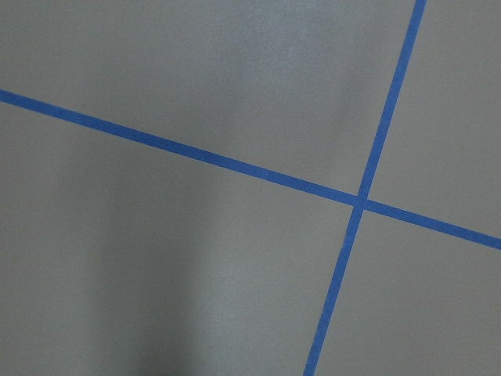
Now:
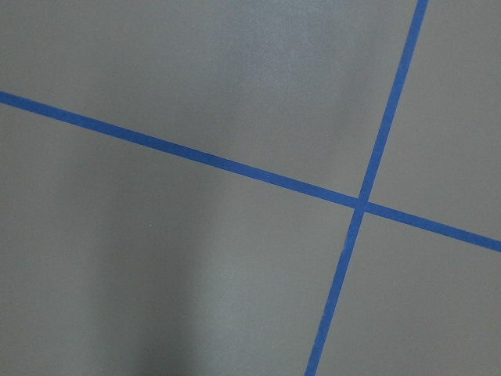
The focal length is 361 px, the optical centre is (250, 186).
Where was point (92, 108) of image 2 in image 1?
[90, 106]
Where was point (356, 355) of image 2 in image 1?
[355, 353]
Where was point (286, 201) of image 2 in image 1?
[284, 199]
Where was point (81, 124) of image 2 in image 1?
[78, 121]
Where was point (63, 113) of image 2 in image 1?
[61, 111]
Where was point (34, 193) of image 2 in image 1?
[31, 191]
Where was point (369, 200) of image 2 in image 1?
[368, 198]
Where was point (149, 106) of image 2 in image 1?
[147, 104]
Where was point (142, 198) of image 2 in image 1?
[140, 196]
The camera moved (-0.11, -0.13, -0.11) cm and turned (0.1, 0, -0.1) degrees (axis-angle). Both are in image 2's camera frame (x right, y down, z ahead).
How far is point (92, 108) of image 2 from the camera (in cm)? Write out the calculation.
In image 1: (90, 106)
Lens distortion: small
Without the rotation = (90, 106) rotated by (-0.1, 0, 0.1) degrees = (90, 106)
Parallax in x = 90 − 92 = -2 px, too small to triangulate
Depth by eye ≈ 32.3 cm
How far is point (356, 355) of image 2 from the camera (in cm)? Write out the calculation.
In image 1: (355, 353)
Lens distortion: small
Without the rotation = (355, 353) rotated by (-0.1, 0, 0.1) degrees = (355, 354)
Parallax in x = 355 − 356 = -1 px, too small to triangulate
Depth by eye ≈ 34.6 cm
